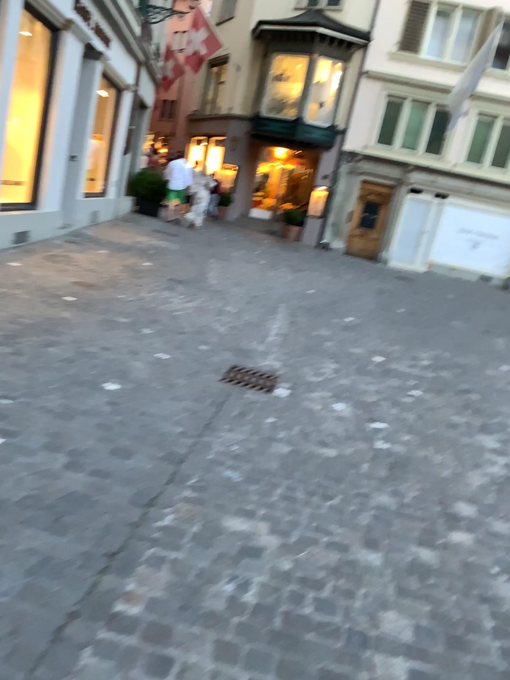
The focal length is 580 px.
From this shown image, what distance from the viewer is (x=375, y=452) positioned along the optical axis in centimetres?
323

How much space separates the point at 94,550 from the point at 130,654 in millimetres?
446

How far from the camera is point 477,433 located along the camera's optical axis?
12.3ft

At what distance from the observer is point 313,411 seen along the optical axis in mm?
3704

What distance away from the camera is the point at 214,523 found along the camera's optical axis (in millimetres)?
2261

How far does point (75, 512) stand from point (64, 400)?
98 cm

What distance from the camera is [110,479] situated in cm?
239

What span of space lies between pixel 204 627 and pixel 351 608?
51 cm

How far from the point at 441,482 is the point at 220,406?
1304mm

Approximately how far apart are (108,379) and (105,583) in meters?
1.74

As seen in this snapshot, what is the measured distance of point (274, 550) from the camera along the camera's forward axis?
7.06ft

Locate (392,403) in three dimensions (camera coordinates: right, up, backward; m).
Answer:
(0.99, -0.46, -4.16)

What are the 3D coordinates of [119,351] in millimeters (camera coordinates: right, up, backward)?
(-925, -81, -3939)

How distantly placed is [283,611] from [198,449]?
112cm

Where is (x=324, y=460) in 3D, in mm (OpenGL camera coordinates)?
(357, -627, -3000)

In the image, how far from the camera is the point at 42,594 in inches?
67.1

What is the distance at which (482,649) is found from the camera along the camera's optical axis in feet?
5.96

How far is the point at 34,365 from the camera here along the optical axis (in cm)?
335
